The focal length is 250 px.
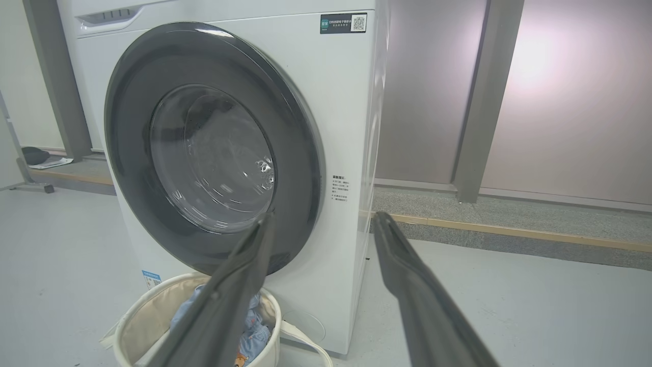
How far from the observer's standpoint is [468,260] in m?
0.994

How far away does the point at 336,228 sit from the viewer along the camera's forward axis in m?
0.474

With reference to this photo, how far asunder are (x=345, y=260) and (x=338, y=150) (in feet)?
0.720

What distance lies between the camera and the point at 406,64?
1254mm

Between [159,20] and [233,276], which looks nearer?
[233,276]

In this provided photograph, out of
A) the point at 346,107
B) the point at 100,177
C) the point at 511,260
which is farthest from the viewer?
the point at 100,177

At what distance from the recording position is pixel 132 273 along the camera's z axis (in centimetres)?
86.4

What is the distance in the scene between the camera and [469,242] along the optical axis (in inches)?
42.16

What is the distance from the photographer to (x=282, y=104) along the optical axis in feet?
1.256

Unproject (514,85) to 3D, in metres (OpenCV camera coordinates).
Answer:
(0.888, -0.455, 1.138)

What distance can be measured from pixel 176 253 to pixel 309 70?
1.624 ft

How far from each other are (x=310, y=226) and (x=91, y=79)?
558 millimetres

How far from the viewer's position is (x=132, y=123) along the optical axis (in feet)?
1.654

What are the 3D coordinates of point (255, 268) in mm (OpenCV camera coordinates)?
(-23, 29, 85)

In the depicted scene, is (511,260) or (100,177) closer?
(511,260)

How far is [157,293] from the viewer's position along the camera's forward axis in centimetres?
53.3

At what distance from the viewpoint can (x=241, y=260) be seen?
0.273ft

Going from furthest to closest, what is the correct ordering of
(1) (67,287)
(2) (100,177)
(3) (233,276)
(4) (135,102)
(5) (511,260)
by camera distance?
(2) (100,177) > (5) (511,260) > (1) (67,287) > (4) (135,102) > (3) (233,276)

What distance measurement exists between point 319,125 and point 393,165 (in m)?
1.090

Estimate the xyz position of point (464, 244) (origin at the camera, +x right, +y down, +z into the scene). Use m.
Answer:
(0.610, 0.269, 1.079)

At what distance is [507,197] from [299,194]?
1.280 metres

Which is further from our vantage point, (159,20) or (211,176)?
(211,176)

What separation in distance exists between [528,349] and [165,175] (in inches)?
39.90
